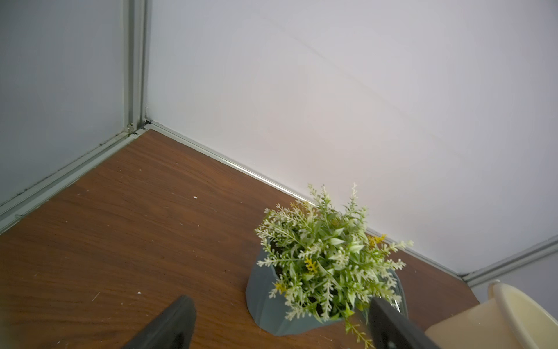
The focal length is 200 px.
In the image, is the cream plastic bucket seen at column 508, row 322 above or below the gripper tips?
below

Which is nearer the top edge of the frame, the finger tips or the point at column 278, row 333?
the finger tips

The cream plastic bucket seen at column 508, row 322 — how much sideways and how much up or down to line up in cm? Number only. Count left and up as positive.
[-29.6, -16.9]

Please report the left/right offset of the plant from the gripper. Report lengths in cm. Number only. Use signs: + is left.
-5.4

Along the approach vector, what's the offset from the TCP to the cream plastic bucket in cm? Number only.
8.7

